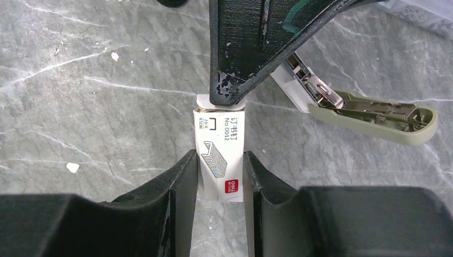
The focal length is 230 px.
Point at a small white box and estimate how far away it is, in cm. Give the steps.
Location: (219, 120)
Endpoints: (196, 148), (243, 148)
Apparent span = 243 - 196 = 47 px
Physical span ≈ 2.7 cm
Depth = focal length * physical span / apparent span = 230 * 2.7 / 47 = 13.2 cm
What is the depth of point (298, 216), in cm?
4.4
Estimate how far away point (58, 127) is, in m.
0.203
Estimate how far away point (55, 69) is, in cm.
20.2
